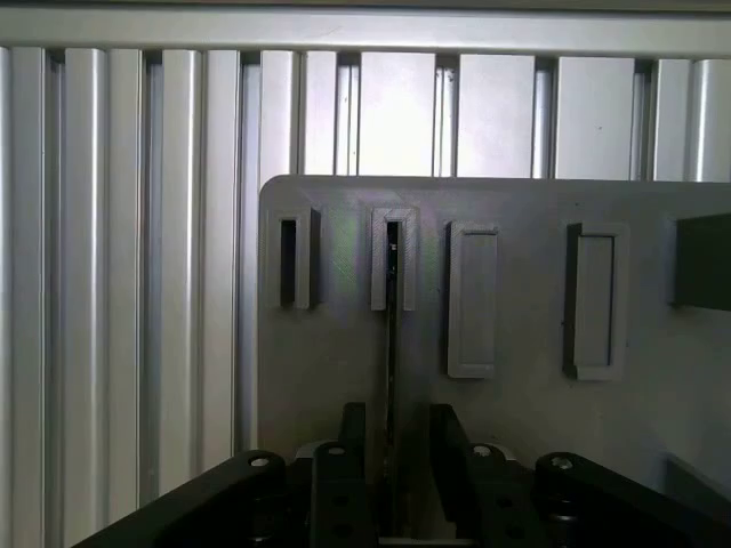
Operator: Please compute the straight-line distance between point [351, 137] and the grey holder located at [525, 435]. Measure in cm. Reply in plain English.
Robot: Straight-line distance, point [351, 137] to the grey holder located at [525, 435]: 13.8 cm.
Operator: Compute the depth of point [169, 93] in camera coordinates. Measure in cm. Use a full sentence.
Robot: From where the picture was taken, point [169, 93] is about 18.2 cm away.
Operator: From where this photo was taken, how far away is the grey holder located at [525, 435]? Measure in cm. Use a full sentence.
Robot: In camera coordinates, the grey holder located at [525, 435] has a depth of 17.5 cm.
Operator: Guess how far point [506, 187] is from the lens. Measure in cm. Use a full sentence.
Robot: Point [506, 187] lies at roughly 17.3 cm from the camera.
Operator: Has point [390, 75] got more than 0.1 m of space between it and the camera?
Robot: Yes
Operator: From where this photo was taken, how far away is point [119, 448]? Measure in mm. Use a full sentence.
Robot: Point [119, 448] sits 186 mm from the camera.
